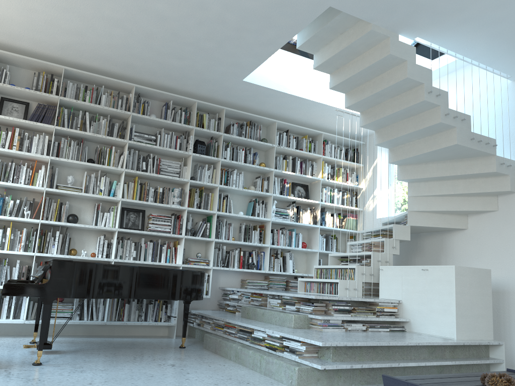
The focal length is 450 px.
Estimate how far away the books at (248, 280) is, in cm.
633.0
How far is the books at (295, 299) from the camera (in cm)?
465.5
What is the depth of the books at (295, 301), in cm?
465.1
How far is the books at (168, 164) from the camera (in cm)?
596.4
